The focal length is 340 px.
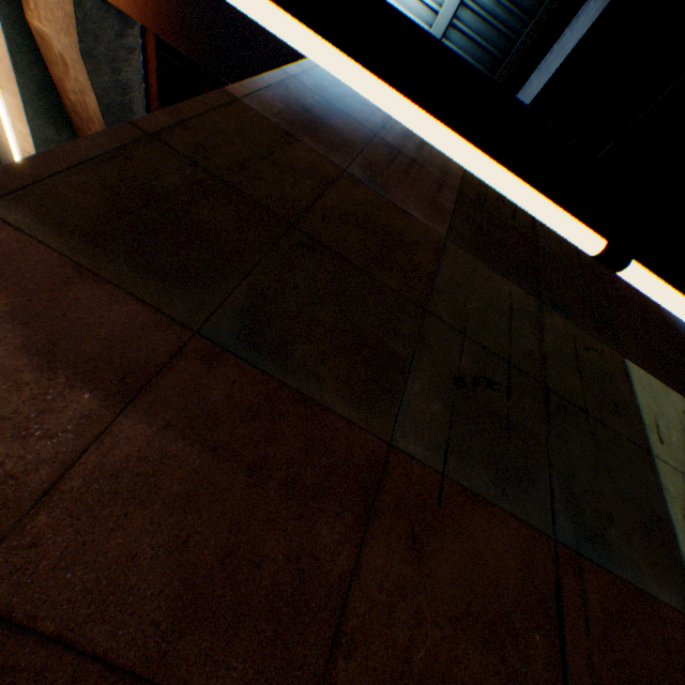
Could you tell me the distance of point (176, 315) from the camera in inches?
89.1

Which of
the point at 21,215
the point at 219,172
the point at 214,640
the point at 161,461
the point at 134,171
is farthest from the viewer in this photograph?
the point at 219,172

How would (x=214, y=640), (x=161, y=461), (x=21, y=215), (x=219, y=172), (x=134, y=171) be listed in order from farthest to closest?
1. (x=219, y=172)
2. (x=134, y=171)
3. (x=21, y=215)
4. (x=161, y=461)
5. (x=214, y=640)

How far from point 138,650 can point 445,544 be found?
5.57 feet

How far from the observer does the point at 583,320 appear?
15.8 feet

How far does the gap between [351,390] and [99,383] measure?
5.08ft

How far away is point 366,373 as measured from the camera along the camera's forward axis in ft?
8.79

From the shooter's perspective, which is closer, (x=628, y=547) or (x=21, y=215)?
(x=21, y=215)

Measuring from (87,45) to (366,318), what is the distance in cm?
1102

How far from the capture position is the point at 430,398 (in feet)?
9.24

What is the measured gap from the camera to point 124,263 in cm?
231

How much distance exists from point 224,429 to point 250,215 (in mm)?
1976

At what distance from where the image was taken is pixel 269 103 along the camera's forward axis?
4336 millimetres

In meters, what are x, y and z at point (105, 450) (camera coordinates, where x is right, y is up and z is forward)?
(-1.19, -0.54, 1.72)

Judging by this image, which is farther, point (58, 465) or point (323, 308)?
point (323, 308)

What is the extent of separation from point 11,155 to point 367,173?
12966 millimetres

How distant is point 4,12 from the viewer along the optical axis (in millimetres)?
7840

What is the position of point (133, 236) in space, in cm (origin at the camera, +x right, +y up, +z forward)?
(-150, 76, 245)

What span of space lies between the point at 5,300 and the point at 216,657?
2.11 meters

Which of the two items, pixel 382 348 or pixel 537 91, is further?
pixel 537 91

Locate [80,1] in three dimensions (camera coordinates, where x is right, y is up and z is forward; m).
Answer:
(-5.93, 7.73, 7.76)

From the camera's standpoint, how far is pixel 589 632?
2295mm

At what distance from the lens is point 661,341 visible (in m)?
5.61
